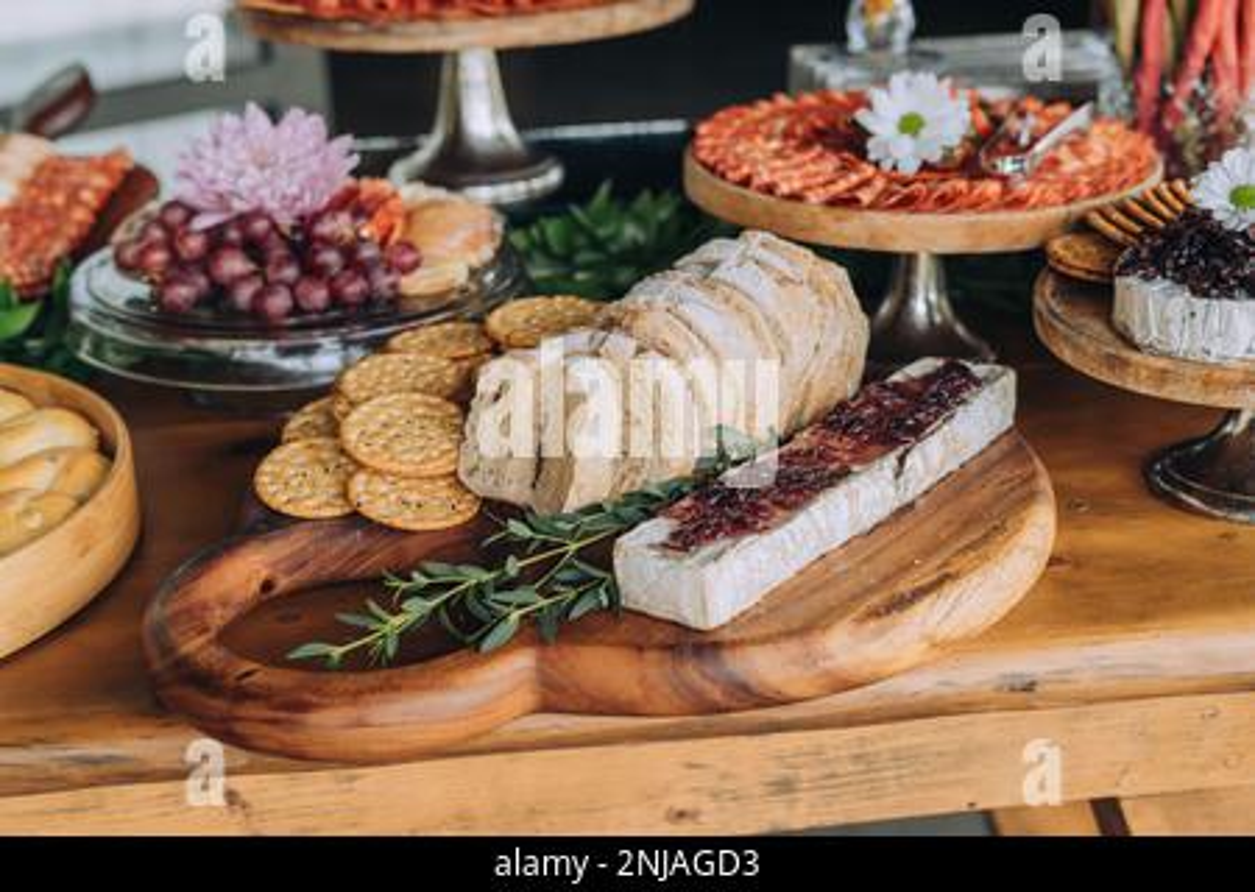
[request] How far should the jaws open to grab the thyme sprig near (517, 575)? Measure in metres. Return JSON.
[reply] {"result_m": 0.07}
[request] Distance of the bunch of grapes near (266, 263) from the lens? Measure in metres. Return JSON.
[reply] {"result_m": 1.50}
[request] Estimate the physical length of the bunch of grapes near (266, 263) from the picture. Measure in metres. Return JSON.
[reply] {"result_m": 0.18}
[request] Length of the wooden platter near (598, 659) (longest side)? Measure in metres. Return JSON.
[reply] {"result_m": 0.45}
